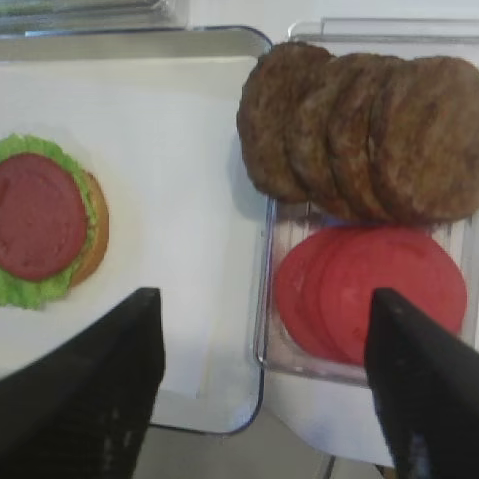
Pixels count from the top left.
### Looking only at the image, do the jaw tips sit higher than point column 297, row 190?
No.

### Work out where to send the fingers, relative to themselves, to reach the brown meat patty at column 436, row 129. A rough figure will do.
It needs 93 mm to the right, 18 mm up and 160 mm forward.

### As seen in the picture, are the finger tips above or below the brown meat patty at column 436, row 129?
The finger tips appear below the brown meat patty at column 436, row 129 in the picture.

